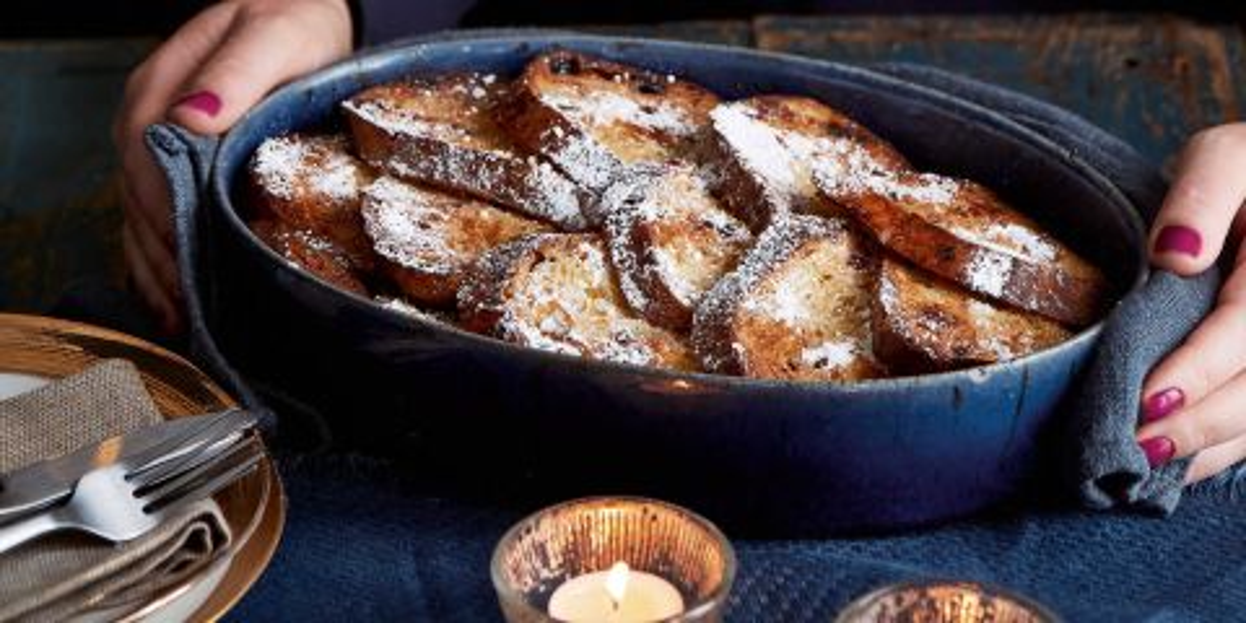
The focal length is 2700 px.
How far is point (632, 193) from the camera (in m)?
0.956
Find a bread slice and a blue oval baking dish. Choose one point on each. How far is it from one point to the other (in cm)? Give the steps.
Bread slice: at (969, 240), depth ≈ 92.8 cm
Blue oval baking dish: at (632, 406), depth ≈ 84.4 cm
Difference across the image ≈ 12.8 cm
Depth difference = 92.8 - 84.4 = 8.4 cm
Total distance = sqrt(difference across the image^2 + depth difference^2) = sqrt(12.8^2 + 8.4^2) = 15.3 cm
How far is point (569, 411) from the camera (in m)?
0.852
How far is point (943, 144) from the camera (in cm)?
105.1
